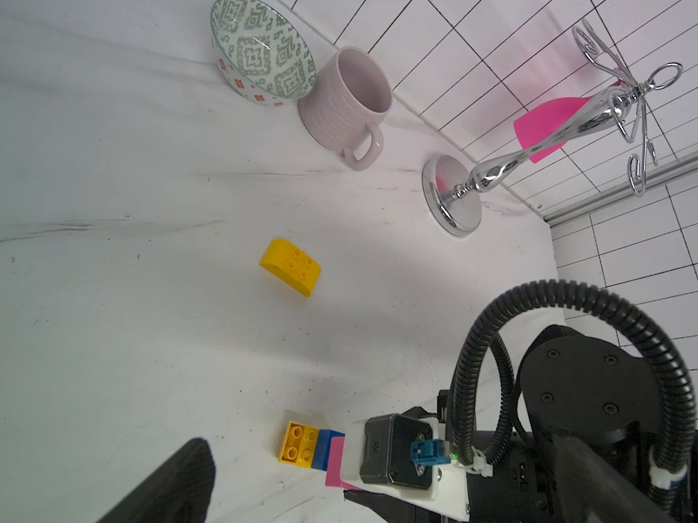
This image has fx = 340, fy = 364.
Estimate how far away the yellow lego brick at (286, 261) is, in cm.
36.3
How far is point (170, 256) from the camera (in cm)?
30.5
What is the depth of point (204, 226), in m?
0.33
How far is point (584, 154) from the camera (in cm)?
72.7
